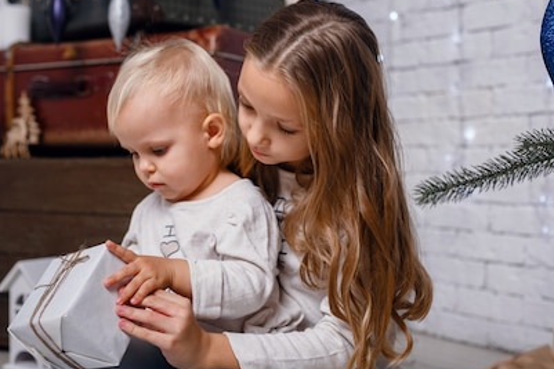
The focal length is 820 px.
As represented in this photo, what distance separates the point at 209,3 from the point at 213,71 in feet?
2.80

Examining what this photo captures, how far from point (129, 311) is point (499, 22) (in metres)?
1.30

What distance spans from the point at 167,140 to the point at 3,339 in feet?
3.36

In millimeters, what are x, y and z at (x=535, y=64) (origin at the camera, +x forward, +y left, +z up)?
(1864, -592, 275)

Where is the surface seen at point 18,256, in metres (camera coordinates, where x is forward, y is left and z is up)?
(1.93, 0.60, -0.17)

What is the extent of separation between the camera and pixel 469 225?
203cm

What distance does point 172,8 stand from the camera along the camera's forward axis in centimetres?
192

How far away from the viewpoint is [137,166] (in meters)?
1.16

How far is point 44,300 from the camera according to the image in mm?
1030

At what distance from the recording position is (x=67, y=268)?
3.50ft

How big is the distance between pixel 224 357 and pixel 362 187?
0.29 m

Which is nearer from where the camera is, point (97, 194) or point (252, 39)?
point (252, 39)

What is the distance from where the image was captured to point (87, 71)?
1.92 meters

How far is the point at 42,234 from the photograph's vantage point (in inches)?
74.4

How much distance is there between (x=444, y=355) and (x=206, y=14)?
99 cm

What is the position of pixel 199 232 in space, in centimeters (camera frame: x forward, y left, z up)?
(112, 10, -7)

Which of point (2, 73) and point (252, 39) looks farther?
point (2, 73)

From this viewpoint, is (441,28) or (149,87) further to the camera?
(441,28)

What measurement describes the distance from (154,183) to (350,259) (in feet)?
0.99

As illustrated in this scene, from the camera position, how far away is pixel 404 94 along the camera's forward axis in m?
2.20

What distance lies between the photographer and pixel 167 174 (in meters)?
1.14
